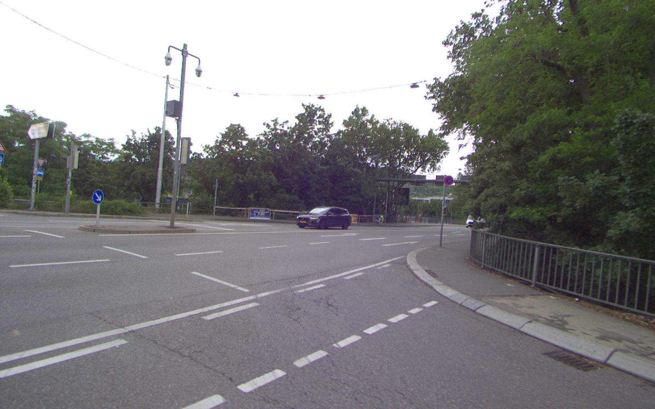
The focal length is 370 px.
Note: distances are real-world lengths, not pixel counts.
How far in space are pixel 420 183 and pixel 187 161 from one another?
35634 mm

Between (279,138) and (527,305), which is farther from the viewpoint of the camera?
(279,138)

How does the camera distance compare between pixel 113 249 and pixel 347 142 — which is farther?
pixel 347 142

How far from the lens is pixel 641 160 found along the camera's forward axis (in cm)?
701

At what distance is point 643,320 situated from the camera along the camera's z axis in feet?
20.3

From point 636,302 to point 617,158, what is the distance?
330cm

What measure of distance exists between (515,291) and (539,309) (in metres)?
1.21

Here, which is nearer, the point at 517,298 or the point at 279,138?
the point at 517,298

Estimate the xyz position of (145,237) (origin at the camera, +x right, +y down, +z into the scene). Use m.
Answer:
(-5.28, 0.91, 10.66)

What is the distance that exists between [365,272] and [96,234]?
753 cm

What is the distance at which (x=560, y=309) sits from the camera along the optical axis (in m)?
6.54

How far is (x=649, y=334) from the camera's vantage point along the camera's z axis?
553 cm

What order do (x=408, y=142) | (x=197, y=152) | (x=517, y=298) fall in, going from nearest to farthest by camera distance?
(x=517, y=298), (x=197, y=152), (x=408, y=142)

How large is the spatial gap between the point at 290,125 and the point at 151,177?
17535 millimetres

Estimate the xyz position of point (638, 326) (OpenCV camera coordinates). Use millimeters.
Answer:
(4977, 1876, 5927)

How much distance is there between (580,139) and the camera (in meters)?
8.63

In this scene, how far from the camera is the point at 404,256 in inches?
500

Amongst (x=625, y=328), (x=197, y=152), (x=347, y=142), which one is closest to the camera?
(x=625, y=328)

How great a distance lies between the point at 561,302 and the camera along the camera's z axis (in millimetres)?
6953

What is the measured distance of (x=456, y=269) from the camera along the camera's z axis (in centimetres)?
972

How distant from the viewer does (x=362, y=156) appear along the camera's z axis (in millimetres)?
52578

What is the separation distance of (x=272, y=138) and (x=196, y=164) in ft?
26.6

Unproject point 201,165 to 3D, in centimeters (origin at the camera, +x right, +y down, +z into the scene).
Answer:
(-1375, -413, 4020)
